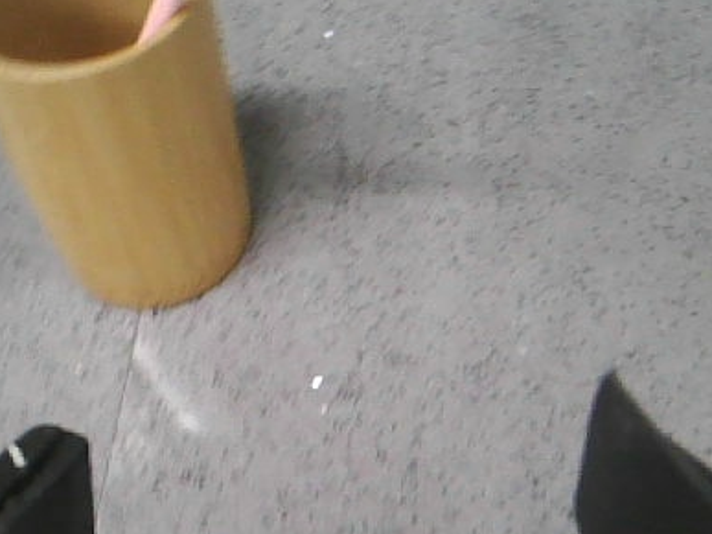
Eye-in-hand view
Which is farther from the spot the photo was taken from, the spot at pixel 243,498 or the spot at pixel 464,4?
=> The spot at pixel 464,4
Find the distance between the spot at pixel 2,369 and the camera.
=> About 34.6 centimetres
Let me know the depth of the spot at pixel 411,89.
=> About 41.5 centimetres
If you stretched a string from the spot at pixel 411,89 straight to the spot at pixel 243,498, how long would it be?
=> About 20.0 centimetres
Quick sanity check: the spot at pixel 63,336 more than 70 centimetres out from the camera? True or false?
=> False
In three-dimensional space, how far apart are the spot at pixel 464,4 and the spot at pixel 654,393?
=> About 21.2 centimetres
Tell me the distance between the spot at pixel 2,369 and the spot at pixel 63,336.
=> About 2.5 centimetres
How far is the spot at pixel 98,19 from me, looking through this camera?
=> About 32.2 centimetres
